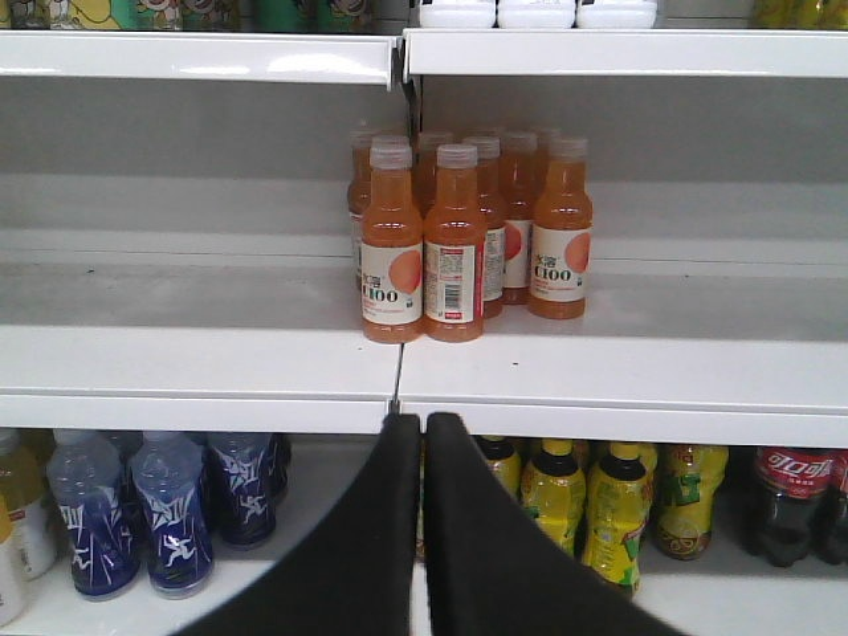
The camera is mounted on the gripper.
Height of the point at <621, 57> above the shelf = 281 millimeters.
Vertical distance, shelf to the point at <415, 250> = 98 millimeters.
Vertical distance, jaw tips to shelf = 228 millimeters.
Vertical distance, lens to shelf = 303 millimeters.
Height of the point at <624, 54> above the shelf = 283 millimeters.
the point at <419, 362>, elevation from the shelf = 0 millimeters.
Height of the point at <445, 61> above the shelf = 278 millimeters.
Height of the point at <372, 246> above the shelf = 102 millimeters.
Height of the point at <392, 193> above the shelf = 152 millimeters.
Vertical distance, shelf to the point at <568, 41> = 292 millimeters.
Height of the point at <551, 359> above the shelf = 0 millimeters.
